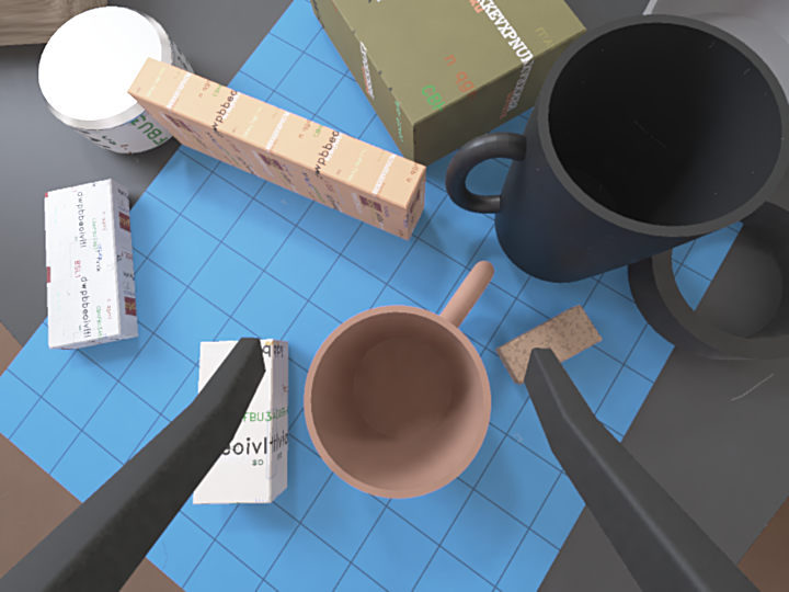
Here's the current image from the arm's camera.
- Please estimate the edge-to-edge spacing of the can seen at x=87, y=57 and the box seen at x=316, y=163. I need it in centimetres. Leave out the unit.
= 0.4
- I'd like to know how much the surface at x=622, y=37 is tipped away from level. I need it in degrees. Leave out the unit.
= 89
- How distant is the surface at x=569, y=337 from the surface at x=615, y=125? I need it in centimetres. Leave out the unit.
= 11.1
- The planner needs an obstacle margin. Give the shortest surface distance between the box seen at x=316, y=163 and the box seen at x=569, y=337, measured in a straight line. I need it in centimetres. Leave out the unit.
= 8.3
